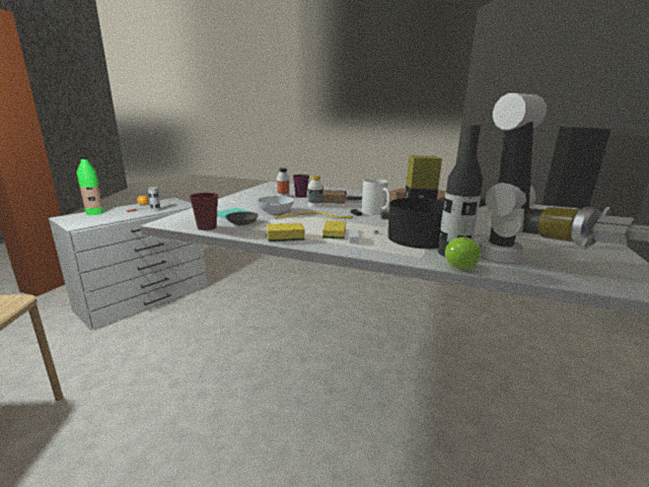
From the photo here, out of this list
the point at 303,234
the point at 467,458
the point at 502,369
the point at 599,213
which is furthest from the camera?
the point at 502,369

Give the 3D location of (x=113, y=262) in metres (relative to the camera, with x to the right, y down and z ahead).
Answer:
(-1.116, 0.099, 1.883)

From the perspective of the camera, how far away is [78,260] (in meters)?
1.757

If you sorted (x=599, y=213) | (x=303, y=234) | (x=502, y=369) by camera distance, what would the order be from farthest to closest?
1. (x=502, y=369)
2. (x=303, y=234)
3. (x=599, y=213)

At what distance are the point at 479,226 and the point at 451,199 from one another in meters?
0.346

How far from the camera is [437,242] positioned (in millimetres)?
903

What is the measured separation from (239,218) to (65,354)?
129.6cm

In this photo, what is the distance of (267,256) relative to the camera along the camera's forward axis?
2.924 m

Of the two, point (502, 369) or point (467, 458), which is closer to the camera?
point (467, 458)

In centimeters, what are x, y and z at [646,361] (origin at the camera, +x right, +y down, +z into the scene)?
(157.5, 57.8, 174.4)

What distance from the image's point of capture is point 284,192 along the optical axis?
1410 millimetres

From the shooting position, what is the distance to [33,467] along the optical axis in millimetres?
1168

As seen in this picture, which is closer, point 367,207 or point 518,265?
point 518,265

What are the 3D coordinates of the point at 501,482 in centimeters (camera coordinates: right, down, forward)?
(57.2, 77.1, 115.2)

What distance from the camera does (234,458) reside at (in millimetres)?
1214

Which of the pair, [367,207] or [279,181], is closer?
[367,207]

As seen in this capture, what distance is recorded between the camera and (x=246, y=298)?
2.250 meters

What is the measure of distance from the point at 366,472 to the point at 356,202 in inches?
36.61

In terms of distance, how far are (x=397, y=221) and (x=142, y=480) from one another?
1.134m

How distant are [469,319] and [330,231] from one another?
147.1 cm

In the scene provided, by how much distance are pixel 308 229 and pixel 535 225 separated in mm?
566

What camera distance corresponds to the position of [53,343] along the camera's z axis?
178.4 cm

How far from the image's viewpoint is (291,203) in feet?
3.860
